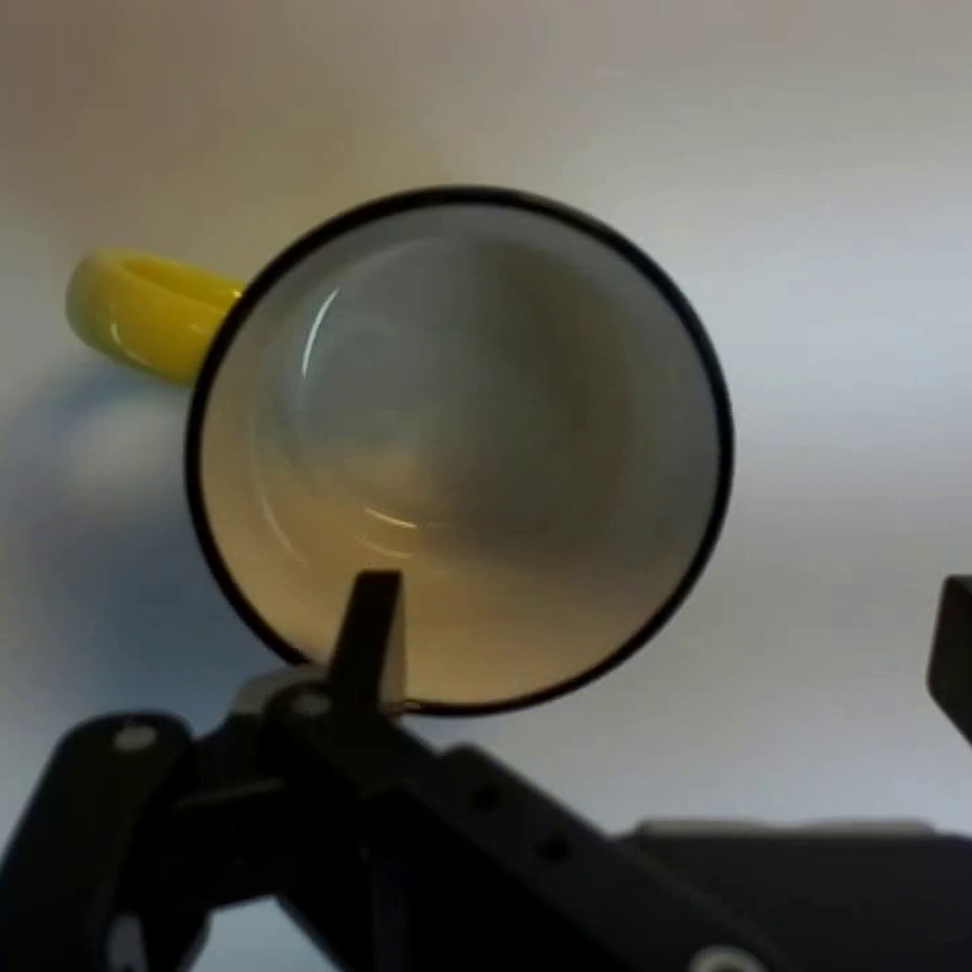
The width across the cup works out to 3.8 in.
